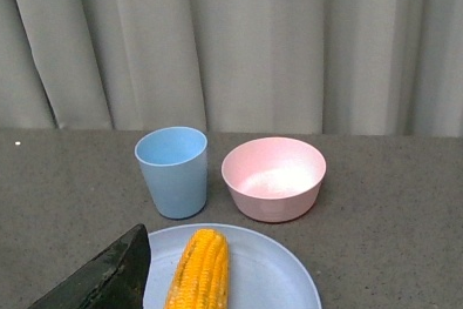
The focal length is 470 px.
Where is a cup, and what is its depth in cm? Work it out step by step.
Location: (157, 152)
Edges: (171, 127), (171, 217)
Apparent span = 217 − 127 = 90 px
Real span ≈ 10.2 cm
Depth = focal length × real span / apparent span = 470 × 10.2 / 90 = 53.3 cm
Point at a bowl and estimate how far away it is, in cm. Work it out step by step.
Location: (272, 175)
Edges: (224, 180), (321, 180)
Apparent span = 321 − 224 = 97 px
Real span ≈ 11.3 cm
Depth = focal length × real span / apparent span = 470 × 11.3 / 97 = 54.8 cm
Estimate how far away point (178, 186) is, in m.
0.496
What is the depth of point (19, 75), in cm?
65.6
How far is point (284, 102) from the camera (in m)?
0.661
